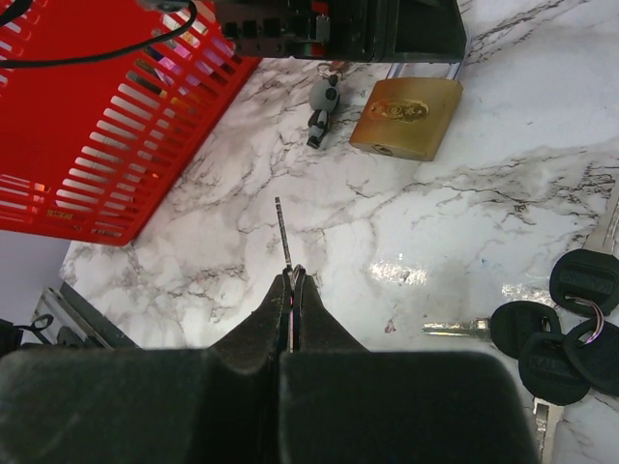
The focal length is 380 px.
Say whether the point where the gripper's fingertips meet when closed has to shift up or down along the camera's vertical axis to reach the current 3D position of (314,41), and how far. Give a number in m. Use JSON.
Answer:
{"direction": "up", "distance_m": 0.098}

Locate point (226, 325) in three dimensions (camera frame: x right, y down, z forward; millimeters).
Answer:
(-73, 78, 324)

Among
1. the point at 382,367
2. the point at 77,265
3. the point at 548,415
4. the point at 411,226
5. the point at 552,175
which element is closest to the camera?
the point at 382,367

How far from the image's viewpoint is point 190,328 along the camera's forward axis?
35.9 cm

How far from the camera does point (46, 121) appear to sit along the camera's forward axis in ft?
1.169

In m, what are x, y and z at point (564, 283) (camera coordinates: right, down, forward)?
(0.113, 0.022, 0.168)

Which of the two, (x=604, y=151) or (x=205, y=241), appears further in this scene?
(x=205, y=241)

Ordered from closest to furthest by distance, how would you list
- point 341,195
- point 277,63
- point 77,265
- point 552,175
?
point 552,175 → point 341,195 → point 277,63 → point 77,265

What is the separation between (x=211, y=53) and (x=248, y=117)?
0.242ft

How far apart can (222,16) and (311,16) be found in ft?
0.216

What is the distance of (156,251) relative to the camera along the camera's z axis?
456 mm

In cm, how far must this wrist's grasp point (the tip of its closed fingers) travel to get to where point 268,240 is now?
17.6

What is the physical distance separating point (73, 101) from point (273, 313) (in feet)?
1.197

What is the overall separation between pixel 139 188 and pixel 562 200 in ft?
1.408

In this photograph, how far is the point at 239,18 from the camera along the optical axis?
7.07 inches

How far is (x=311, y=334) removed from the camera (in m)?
0.087

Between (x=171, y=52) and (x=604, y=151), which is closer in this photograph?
(x=604, y=151)

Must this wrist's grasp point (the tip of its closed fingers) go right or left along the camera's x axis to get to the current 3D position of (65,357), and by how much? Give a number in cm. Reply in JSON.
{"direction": "left", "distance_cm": 1.7}

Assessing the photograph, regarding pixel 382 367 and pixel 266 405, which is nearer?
pixel 382 367

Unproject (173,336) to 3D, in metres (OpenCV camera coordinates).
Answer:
(-0.137, 0.102, 0.374)

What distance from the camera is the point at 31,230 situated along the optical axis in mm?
421

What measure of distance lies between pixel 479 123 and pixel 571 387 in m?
0.148

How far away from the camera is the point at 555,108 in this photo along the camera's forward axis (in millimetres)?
199

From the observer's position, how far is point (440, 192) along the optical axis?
0.228 metres

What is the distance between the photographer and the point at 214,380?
0.041m

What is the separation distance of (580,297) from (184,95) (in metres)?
0.395

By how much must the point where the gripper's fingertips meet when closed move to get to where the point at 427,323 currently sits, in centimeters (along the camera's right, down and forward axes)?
(7.0, 2.9, 5.9)
